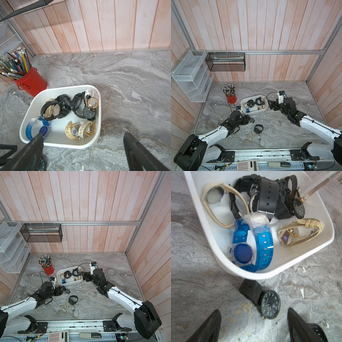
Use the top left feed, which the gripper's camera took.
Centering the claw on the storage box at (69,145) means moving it 0.036 meters left and 0.127 meters down.
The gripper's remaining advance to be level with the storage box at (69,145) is 0.075 meters.
